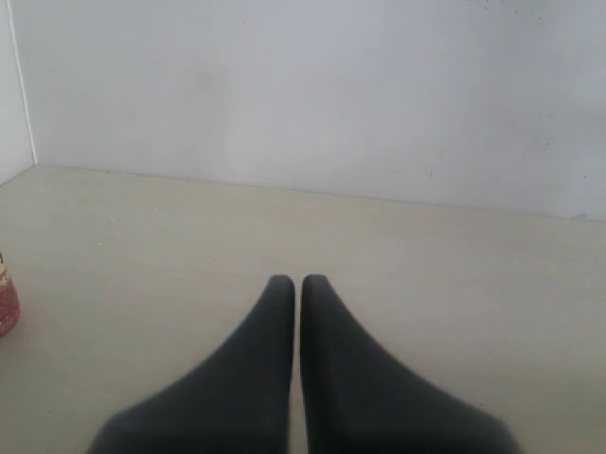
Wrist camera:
between pixel (485, 363) and pixel (110, 68) which is further from camera
pixel (110, 68)
How far from the camera would you say pixel (345, 21) is?
586 millimeters
depth from camera for pixel (347, 197)
711 millimeters
What distance separates pixel (335, 339) from the camera?
86 millimeters
Compute the norm of the vector from pixel (345, 21) to pixel (485, 363).
423 millimeters
What is the depth separation between pixel (382, 241) and pixel (269, 167), the farther of the two?
121 millimeters
